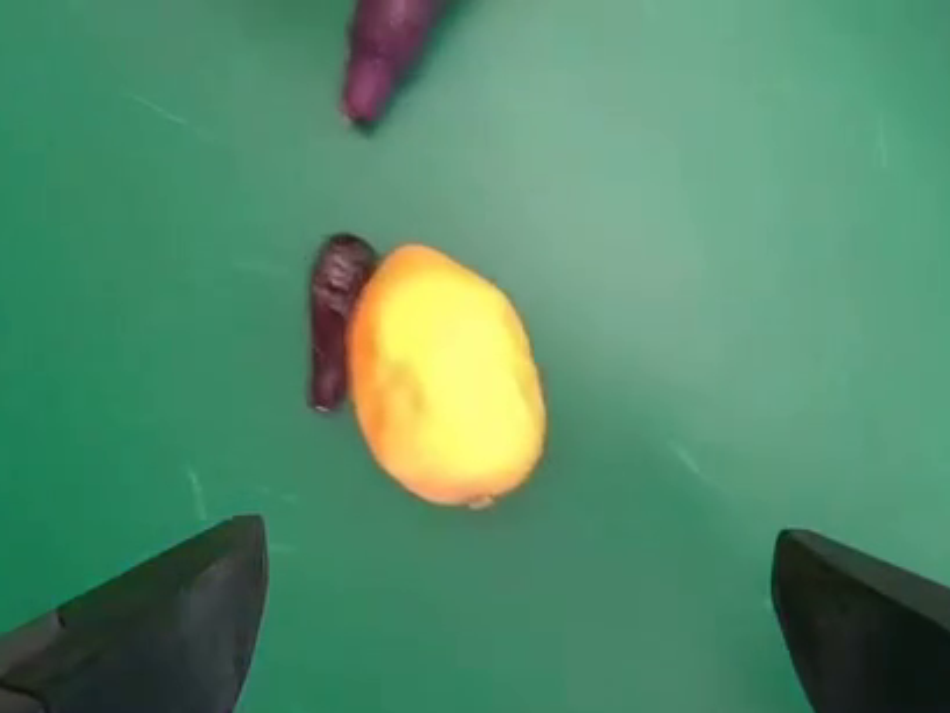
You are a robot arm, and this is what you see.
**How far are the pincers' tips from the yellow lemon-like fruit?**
roughly 0.099 m

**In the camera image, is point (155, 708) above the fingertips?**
no

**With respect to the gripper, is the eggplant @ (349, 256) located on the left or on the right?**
left

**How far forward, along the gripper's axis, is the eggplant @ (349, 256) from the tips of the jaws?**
roughly 0.149 m

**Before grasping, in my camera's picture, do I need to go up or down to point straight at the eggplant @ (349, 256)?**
up

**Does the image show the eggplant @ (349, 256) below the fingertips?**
no

